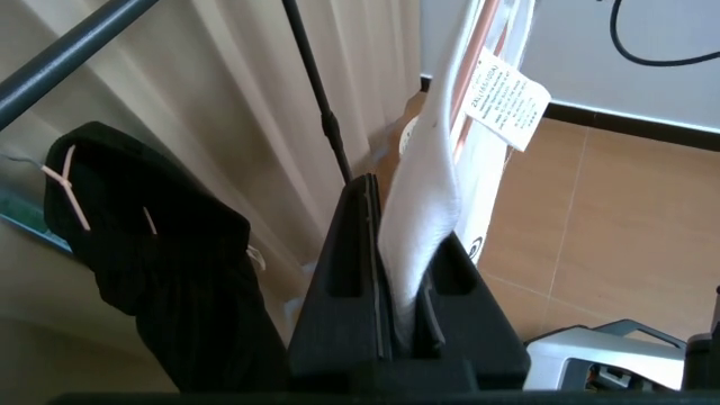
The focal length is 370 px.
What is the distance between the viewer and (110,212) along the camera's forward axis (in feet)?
1.300

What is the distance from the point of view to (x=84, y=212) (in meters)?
0.332

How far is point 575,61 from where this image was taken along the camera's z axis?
1.291 meters

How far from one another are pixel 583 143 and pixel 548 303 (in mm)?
704

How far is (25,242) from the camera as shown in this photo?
1.668 feet

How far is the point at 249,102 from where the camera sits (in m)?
0.829

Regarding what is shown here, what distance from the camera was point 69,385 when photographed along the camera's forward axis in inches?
24.06

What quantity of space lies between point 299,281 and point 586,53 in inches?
51.81

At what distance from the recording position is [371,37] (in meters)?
1.147

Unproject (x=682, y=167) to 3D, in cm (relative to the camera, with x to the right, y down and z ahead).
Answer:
(120.7, -13.6, 133.7)

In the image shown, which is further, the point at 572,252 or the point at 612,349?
the point at 572,252

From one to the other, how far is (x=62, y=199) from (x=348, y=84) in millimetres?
919

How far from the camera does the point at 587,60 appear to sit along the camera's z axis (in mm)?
1268

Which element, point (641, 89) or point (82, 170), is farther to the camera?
point (641, 89)

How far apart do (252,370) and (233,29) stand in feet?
2.037

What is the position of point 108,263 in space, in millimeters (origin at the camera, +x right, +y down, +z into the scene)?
(-210, 51, 308)

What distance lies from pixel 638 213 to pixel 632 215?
2.2 centimetres

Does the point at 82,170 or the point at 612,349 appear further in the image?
the point at 612,349

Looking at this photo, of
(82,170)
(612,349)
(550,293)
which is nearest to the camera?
(82,170)

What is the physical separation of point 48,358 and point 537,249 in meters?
1.368

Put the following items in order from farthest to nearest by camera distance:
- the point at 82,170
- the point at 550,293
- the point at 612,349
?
the point at 550,293
the point at 612,349
the point at 82,170

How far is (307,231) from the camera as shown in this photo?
134.3 cm

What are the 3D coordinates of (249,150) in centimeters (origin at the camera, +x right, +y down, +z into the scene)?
(-26.5, -13.3, 90.5)
